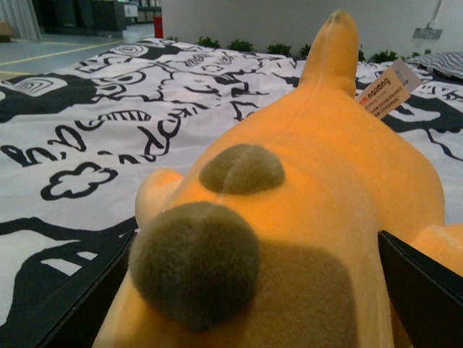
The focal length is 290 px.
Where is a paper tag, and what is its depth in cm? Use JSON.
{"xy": [387, 88], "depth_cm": 18.5}
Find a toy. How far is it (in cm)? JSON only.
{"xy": [304, 210], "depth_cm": 7.6}
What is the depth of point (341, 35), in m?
0.179
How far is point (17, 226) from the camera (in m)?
0.222
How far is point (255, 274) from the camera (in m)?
0.064
